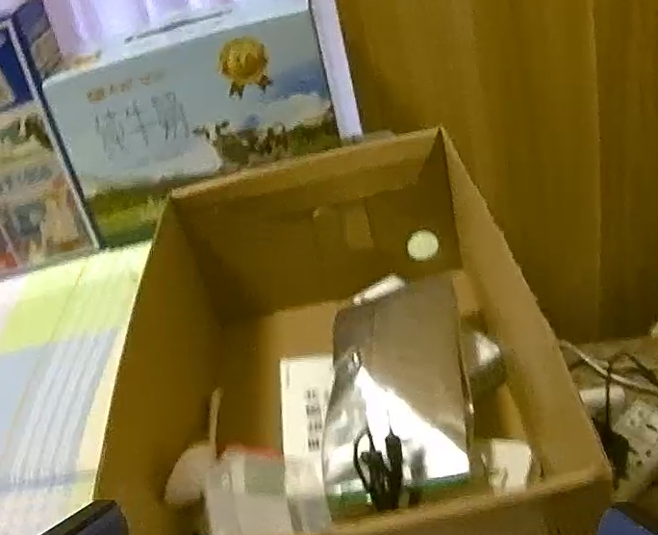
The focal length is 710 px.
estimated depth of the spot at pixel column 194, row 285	55.3 centimetres.
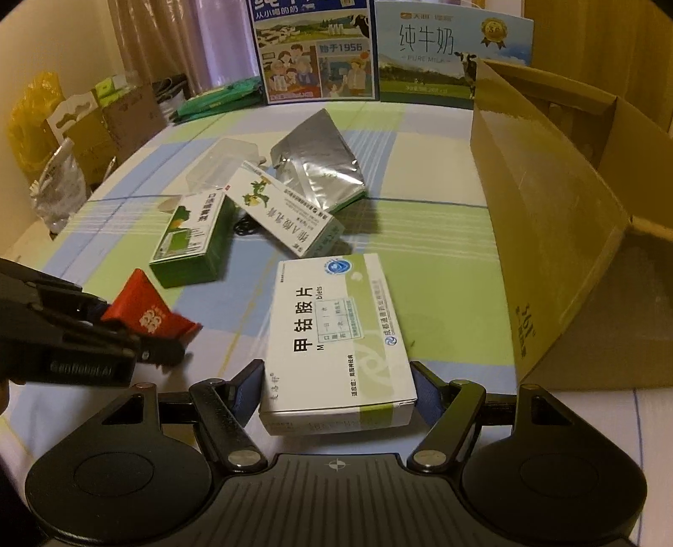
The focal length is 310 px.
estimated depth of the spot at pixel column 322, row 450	15.6 centimetres.
